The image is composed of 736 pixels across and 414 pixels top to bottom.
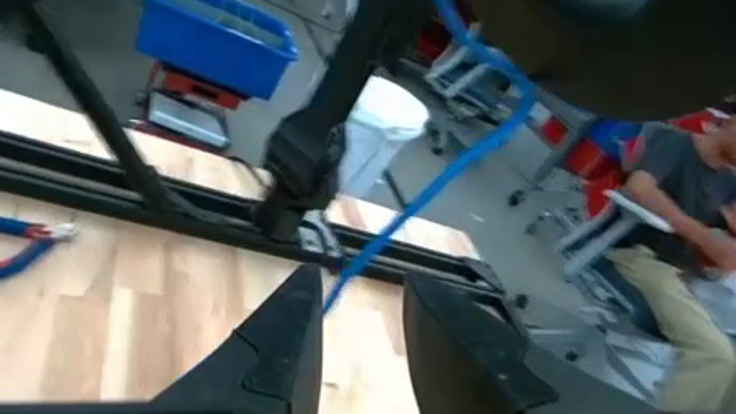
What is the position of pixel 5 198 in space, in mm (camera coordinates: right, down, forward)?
(-346, -8, 479)

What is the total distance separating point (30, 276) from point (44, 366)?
91 millimetres

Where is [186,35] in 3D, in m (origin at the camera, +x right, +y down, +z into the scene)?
(-0.629, -0.593, 1.796)

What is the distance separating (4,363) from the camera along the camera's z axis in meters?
0.367

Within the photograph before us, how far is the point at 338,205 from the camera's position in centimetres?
79.6

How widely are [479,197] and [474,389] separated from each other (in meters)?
3.368

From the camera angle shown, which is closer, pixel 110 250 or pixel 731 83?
pixel 731 83

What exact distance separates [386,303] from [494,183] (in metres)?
3.142

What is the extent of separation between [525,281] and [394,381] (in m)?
2.352

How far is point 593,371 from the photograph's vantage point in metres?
2.295

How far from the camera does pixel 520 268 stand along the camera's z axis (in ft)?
9.468

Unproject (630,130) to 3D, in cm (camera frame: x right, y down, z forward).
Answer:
(146.6, -43.2, 316.8)

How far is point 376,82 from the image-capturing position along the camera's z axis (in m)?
1.972

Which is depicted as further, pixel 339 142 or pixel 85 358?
pixel 339 142

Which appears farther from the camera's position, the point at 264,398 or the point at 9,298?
the point at 9,298

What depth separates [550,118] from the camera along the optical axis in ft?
12.050

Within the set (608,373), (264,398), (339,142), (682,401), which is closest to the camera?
(264,398)

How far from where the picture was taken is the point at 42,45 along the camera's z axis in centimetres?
41.7

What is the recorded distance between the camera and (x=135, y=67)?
90.34 inches

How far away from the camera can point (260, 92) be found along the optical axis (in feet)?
6.482

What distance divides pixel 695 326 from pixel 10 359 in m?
1.949

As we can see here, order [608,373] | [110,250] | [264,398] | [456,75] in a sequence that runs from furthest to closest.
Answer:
[456,75] > [608,373] > [110,250] > [264,398]

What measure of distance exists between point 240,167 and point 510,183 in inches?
131.38
